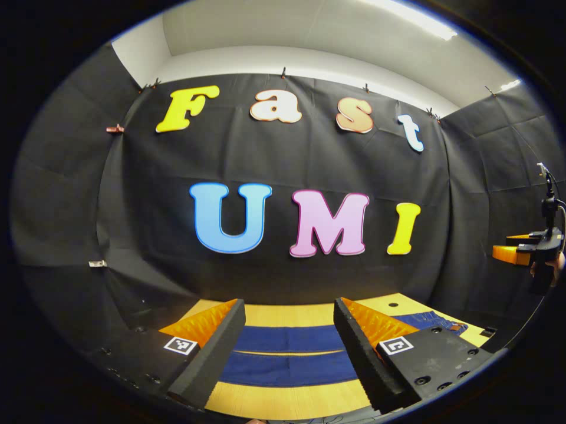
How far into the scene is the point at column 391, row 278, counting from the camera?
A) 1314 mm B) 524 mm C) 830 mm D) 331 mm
C
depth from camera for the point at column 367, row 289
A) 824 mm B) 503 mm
A
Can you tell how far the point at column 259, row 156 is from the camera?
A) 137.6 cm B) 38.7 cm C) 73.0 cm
C
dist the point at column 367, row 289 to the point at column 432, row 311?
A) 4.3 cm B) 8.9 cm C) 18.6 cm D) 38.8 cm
D
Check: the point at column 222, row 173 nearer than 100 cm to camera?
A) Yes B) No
A
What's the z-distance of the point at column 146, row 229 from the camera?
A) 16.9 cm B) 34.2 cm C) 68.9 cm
C
